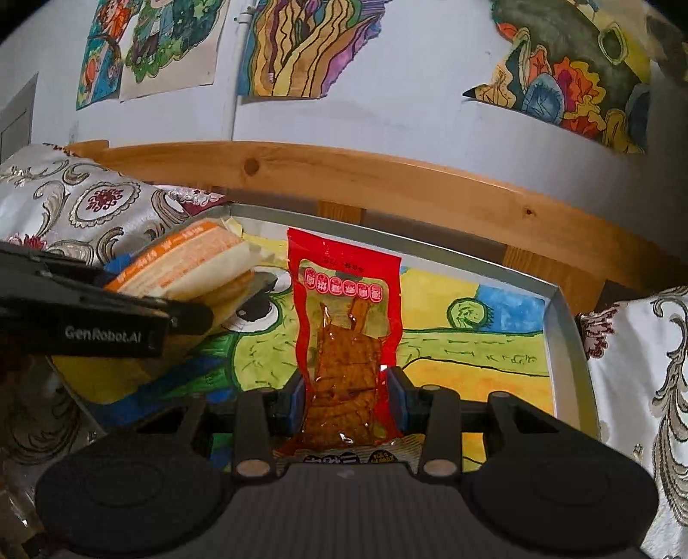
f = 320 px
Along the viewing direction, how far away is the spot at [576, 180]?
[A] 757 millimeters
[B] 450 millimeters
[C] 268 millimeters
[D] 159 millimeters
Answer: C
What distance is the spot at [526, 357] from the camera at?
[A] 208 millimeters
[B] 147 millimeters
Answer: A
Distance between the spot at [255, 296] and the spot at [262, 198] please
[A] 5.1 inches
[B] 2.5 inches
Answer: A
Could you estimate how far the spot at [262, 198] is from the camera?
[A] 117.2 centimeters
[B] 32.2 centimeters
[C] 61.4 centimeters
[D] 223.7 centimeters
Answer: B
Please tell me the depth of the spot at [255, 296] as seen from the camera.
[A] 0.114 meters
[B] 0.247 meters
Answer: B
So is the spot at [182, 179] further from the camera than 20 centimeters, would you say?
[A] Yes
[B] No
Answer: A
